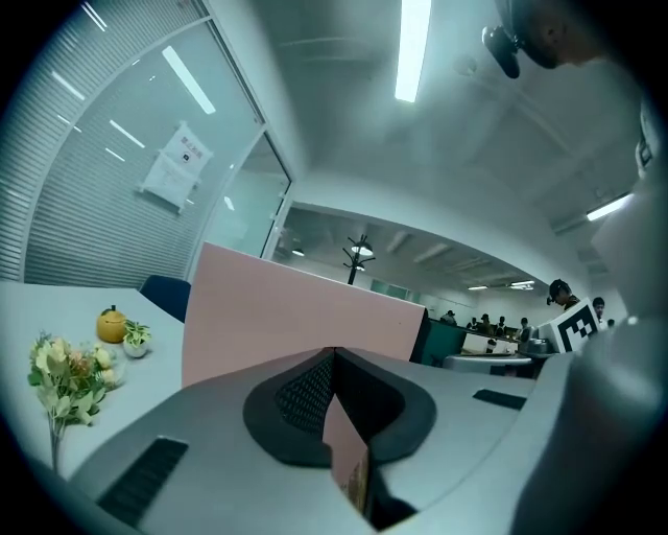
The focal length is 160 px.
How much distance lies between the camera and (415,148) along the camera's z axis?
6.849 feet

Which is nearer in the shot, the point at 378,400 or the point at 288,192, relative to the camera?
the point at 378,400

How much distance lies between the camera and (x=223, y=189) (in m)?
1.081

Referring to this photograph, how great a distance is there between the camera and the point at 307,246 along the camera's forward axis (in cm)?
383.6

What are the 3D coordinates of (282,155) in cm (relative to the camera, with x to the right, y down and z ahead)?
(-61.5, -142.1, 163.8)

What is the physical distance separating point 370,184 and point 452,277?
10.026 feet

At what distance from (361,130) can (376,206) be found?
1.412 meters

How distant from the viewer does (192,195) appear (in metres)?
0.846

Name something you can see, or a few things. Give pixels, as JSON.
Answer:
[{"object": "small green plant", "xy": [135, 335]}, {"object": "orange ornament", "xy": [112, 325]}, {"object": "table", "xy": [42, 307]}]

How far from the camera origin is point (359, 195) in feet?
7.151

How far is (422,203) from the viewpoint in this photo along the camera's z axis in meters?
2.077

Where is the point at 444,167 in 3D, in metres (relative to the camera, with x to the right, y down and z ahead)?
(1.880, -1.741, 2.056)

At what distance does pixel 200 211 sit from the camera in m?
0.966

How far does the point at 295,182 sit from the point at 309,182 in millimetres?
245

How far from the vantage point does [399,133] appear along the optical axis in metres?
2.074

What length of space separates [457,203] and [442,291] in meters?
2.190

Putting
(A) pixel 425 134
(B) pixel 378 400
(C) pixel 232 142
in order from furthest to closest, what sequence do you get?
1. (A) pixel 425 134
2. (C) pixel 232 142
3. (B) pixel 378 400

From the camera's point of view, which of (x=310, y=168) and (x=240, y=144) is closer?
(x=240, y=144)
